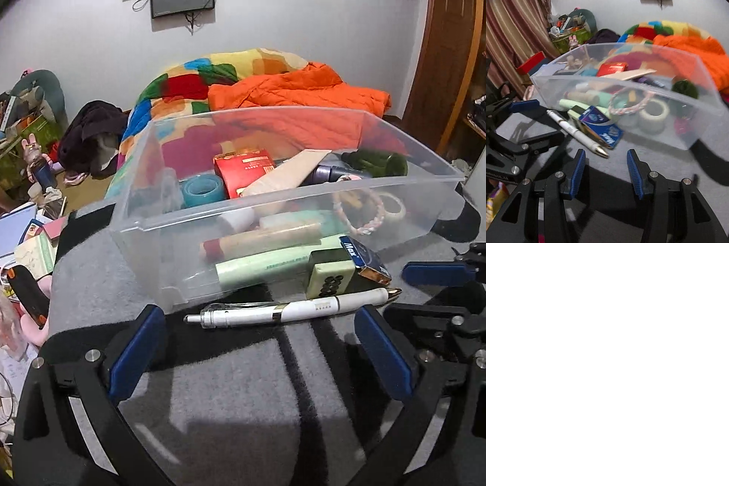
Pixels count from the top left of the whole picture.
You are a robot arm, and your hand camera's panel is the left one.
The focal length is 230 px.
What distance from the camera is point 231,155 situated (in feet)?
0.725

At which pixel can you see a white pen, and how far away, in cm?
[294, 309], 12.8 cm

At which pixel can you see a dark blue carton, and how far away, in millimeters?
(365, 260), 124 millimeters

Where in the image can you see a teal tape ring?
(200, 191)

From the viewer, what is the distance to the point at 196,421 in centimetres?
9.5

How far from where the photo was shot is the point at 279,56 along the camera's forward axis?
66.4cm

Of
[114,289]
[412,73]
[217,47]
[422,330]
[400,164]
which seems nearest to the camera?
[422,330]

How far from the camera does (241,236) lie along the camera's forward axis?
11.2 centimetres

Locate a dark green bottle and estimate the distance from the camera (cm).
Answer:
(376,163), 19.5 cm

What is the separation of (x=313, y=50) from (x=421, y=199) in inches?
72.72

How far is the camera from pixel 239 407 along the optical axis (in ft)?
0.328

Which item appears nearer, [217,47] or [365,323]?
[365,323]

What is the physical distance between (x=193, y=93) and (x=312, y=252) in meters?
0.716

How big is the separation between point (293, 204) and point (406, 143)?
186 millimetres

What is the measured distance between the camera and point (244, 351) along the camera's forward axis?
0.402ft

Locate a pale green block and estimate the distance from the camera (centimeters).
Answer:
[330, 276], 12.2 centimeters

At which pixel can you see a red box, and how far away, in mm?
(247,170), 206 mm

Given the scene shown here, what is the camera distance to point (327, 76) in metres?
0.528

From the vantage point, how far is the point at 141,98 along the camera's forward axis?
2.018ft

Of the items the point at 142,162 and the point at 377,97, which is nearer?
the point at 142,162

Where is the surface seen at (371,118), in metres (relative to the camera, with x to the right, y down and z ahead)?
(0.154, -0.153, 0.217)

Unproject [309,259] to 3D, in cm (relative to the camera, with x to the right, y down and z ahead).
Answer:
(3.9, 1.0, 13.3)

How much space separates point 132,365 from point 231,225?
0.074 meters
